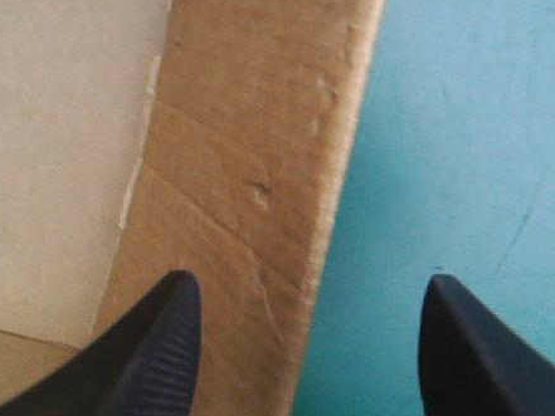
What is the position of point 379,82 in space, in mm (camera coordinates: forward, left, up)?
(222, -37, 46)

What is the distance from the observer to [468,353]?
93mm

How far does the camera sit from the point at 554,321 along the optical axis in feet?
0.769

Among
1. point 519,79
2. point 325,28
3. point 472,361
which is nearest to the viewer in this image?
point 472,361

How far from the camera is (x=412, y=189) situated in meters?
0.228

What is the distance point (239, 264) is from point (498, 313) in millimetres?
129

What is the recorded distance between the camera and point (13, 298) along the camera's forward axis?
9.54 inches

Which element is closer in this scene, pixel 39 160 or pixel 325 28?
pixel 325 28

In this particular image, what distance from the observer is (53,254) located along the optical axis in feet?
0.784

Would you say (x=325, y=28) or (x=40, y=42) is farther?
(x=40, y=42)

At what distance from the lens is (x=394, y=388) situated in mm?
243

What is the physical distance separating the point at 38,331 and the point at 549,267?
0.631 feet

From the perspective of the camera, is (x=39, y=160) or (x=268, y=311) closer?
(x=268, y=311)

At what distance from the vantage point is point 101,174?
0.764 feet

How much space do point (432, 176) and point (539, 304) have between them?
63 mm

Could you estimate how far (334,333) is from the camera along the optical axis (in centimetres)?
24.0

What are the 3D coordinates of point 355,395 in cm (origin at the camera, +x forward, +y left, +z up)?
(24.4, -3.0, -7.1)

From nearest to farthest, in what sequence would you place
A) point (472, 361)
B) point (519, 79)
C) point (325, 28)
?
1. point (472, 361)
2. point (325, 28)
3. point (519, 79)

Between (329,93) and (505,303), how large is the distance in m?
0.147

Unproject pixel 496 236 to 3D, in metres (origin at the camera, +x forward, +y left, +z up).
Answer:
(0.230, -0.081, -0.011)

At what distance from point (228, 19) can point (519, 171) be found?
0.124 metres

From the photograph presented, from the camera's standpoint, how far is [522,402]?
78 millimetres

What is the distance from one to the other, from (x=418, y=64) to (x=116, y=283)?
135mm
